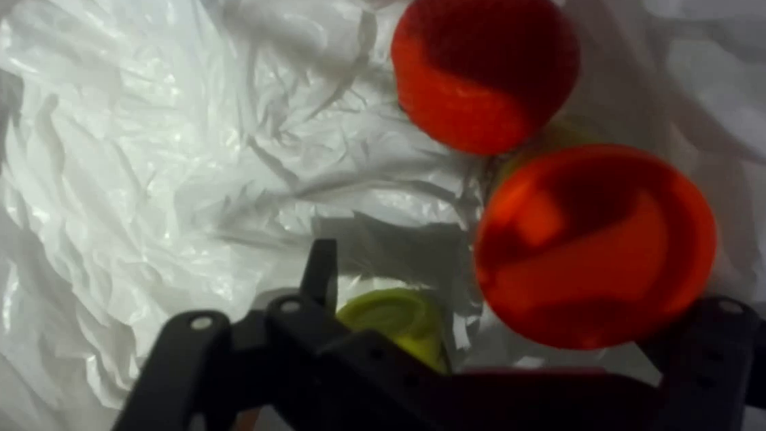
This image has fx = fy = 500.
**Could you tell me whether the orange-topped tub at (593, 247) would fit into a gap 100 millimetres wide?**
Yes.

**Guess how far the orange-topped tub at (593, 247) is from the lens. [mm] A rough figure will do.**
Approximately 114 millimetres.

